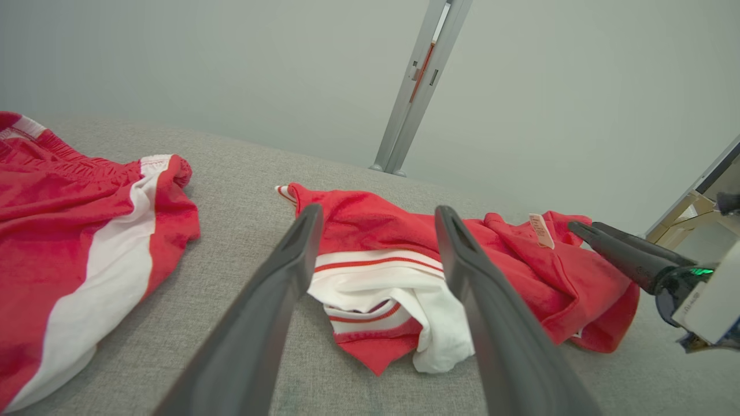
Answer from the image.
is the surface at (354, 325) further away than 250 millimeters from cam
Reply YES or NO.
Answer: NO
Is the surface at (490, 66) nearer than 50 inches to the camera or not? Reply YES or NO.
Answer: YES
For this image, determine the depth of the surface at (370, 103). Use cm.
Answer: The depth is 64.4 centimeters.
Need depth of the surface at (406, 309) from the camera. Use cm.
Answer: That's 15.9 centimeters.
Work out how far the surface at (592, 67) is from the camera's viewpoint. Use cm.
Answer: It's about 63.6 centimeters away.
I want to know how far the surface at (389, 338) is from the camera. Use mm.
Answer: Somewhere near 171 millimeters.
